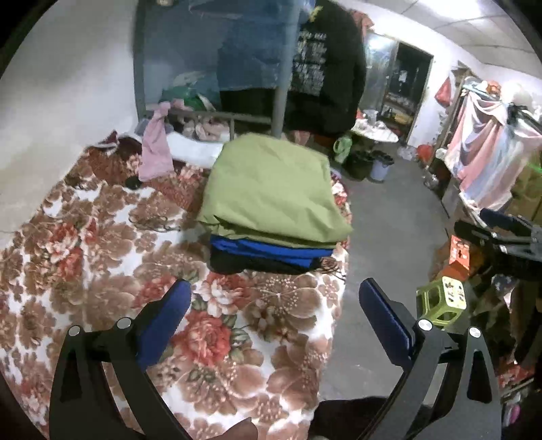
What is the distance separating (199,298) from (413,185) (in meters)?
2.67

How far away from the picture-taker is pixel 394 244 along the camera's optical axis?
144.2 cm

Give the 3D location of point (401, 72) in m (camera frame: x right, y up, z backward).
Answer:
(2.480, 2.959, -2.689)

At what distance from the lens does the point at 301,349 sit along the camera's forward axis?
383mm

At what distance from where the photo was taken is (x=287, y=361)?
36.0 cm

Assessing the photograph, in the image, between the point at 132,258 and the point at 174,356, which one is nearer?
the point at 174,356

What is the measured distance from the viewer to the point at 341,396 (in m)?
0.67

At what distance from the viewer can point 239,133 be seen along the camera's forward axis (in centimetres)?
88.6

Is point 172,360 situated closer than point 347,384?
Yes

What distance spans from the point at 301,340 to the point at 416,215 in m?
1.97

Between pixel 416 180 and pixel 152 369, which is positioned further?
pixel 416 180

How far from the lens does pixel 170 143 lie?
0.83 m

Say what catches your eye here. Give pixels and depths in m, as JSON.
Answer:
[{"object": "folded bright blue garment", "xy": [271, 249], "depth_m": 0.444}, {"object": "bare grey concrete floor", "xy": [386, 233], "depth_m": 1.523}, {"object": "folded olive-green cloth garment", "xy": [271, 189], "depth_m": 0.438}, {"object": "black folded garment", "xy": [250, 264], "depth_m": 0.504}, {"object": "small green plastic stool", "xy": [441, 298], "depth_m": 0.849}, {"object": "black printed jacket", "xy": [325, 71], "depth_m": 0.636}]

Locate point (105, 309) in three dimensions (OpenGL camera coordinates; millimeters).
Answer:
(-431, -219, -365)

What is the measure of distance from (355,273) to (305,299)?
87.9 centimetres

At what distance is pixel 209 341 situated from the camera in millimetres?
377

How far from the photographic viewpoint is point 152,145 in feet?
2.61

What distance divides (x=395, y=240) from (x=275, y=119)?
1.32 meters
